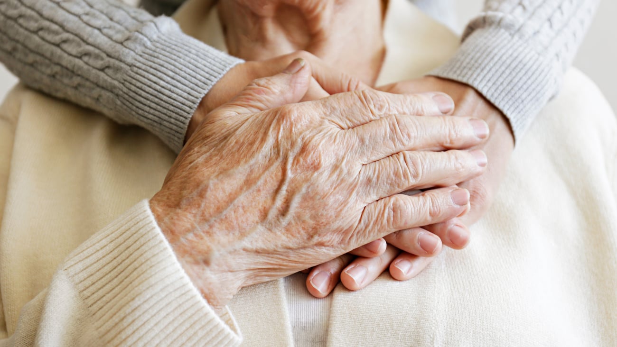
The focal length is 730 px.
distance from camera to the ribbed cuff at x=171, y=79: 420 millimetres
